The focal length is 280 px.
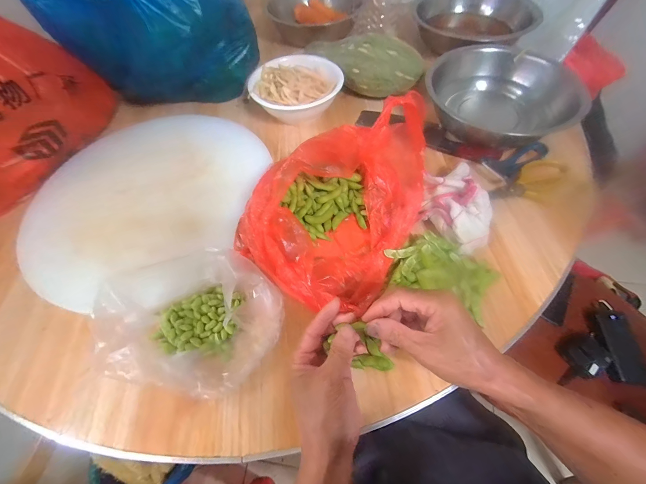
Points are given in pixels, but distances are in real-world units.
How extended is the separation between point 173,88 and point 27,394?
585mm

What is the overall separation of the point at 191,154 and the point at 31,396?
0.426 meters

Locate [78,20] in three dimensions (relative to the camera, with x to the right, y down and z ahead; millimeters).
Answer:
(-412, -375, 471)

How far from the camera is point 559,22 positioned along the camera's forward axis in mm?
780

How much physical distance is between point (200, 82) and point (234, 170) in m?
0.234

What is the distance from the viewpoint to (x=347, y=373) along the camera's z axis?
1.053ft

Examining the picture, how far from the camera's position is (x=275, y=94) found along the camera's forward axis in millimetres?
558

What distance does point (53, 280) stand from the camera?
15.52 inches

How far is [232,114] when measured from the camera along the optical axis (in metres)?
0.635

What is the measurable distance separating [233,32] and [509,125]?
582 mm

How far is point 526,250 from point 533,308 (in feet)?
0.304

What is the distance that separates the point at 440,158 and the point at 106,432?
65.0cm

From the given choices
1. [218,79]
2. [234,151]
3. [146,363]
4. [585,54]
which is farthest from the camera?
[585,54]

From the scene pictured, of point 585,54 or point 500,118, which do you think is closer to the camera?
point 500,118

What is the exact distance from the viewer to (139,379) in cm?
30.9

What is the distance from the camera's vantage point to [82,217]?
45.1 centimetres

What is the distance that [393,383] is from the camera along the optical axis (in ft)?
1.148

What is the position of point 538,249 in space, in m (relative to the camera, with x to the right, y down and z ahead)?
(0.334, 0.012, 0.433)

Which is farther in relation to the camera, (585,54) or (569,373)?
(585,54)

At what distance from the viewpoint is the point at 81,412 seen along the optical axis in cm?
34.8

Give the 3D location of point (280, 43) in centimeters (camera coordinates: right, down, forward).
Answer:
(-11.9, -55.0, 77.3)

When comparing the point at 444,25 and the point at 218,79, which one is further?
the point at 444,25

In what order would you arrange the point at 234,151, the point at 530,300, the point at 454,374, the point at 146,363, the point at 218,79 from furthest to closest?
the point at 218,79, the point at 234,151, the point at 530,300, the point at 146,363, the point at 454,374
